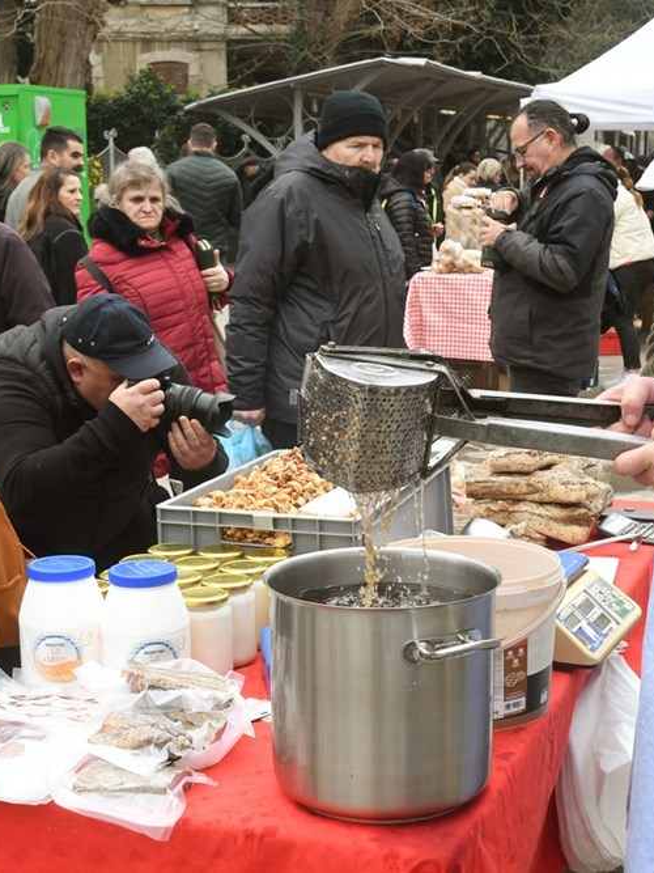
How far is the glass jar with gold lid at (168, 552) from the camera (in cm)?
264.1
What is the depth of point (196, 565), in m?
2.508
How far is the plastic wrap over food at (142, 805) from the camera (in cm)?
184.0
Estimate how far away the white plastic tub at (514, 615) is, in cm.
208.8
